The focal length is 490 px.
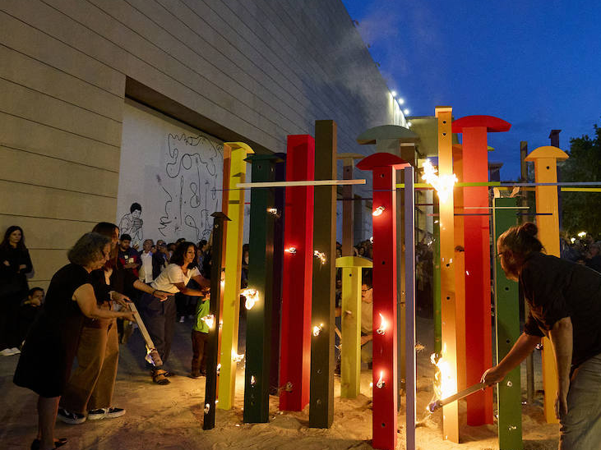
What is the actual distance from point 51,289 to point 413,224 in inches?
110

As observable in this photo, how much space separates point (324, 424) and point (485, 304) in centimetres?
183

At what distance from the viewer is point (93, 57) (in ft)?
29.9

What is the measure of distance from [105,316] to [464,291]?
3.04 m

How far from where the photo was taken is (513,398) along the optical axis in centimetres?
383

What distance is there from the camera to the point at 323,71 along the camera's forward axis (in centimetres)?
2019

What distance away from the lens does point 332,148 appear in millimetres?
4650

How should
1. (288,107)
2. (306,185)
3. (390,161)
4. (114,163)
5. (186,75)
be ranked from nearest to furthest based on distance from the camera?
(390,161) < (306,185) < (114,163) < (186,75) < (288,107)

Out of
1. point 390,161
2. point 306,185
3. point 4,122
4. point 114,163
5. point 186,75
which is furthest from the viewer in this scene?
point 186,75

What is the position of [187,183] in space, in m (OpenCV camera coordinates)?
(-2.63, -1.05, 12.52)

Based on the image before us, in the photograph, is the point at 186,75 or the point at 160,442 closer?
the point at 160,442

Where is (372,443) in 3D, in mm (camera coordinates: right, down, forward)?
(624, 1782, 4052)

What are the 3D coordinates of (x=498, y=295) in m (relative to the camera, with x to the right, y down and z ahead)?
(1.78, 0.63, 4.15)

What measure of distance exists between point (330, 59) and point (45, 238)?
15.5 meters

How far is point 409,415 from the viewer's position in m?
3.79

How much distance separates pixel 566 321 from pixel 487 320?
182 centimetres

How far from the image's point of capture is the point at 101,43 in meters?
9.26

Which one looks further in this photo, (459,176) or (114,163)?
(114,163)

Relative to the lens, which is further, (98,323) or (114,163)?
(114,163)

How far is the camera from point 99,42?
362 inches

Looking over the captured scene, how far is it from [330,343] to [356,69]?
23.6 metres

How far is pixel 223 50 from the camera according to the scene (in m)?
12.9

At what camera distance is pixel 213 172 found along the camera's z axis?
1367cm
